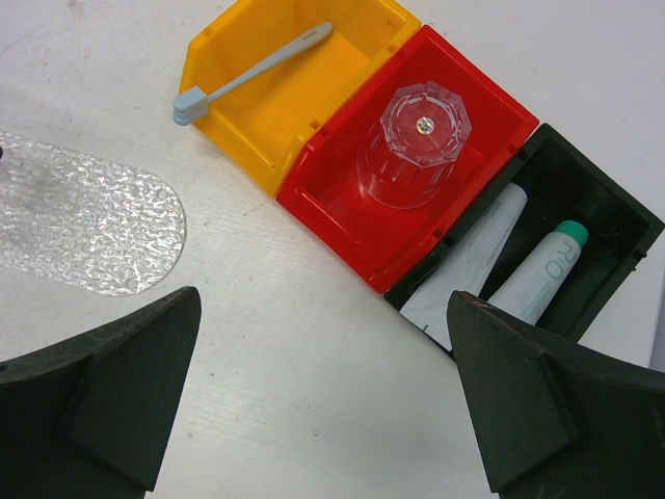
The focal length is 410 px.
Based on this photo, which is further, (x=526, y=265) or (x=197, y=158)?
(x=197, y=158)

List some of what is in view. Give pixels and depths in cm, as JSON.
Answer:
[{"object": "black bin", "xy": [613, 224], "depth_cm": 33.1}, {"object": "red bin", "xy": [338, 229], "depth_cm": 32.9}, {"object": "green cap", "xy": [573, 231], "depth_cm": 34.9}, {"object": "yellow bin", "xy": [234, 146], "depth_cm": 34.6}]

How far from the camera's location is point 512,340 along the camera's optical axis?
0.097 meters

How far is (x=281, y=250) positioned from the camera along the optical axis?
0.371m

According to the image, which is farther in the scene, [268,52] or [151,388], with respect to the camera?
[268,52]

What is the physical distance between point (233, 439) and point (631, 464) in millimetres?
338

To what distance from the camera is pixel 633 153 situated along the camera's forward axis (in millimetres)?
396

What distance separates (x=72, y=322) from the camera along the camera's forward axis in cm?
35.6

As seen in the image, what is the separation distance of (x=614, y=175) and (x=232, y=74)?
372 millimetres

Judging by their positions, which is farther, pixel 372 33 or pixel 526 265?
pixel 372 33

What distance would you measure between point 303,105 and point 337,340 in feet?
0.727

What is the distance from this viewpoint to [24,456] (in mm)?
64

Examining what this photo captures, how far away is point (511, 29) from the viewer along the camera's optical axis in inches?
16.16

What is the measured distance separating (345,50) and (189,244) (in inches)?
9.44

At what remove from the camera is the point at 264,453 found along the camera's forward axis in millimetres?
345

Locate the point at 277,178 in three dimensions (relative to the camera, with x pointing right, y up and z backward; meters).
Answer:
(-0.043, 0.057, -0.334)

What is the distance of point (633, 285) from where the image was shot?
37.8 centimetres

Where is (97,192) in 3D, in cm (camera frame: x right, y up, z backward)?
(-21.4, 5.0, -37.2)
